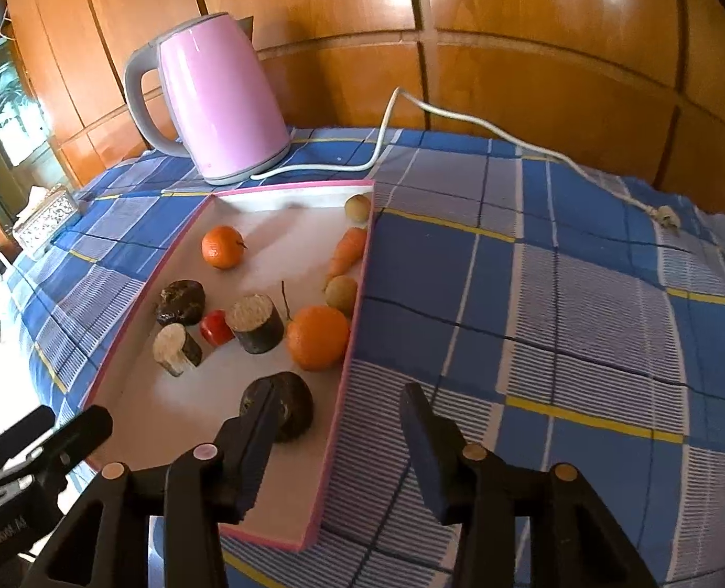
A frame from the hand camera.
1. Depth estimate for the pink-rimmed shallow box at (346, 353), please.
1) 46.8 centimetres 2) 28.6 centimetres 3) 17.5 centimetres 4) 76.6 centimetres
3
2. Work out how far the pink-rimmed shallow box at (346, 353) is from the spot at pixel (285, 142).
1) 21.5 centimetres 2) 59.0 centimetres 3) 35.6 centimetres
3
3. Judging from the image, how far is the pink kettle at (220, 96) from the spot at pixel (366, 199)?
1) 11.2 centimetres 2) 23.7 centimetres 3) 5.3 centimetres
2
